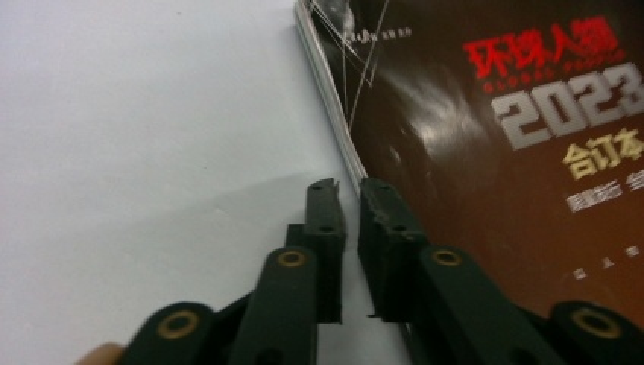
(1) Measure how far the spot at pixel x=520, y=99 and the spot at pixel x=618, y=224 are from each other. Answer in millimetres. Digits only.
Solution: 51
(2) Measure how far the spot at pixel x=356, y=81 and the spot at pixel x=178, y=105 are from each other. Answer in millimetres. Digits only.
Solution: 64
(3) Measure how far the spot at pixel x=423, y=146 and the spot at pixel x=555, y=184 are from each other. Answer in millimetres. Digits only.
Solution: 47
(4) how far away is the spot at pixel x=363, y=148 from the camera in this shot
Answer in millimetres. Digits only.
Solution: 101
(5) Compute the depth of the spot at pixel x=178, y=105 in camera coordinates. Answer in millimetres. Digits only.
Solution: 118
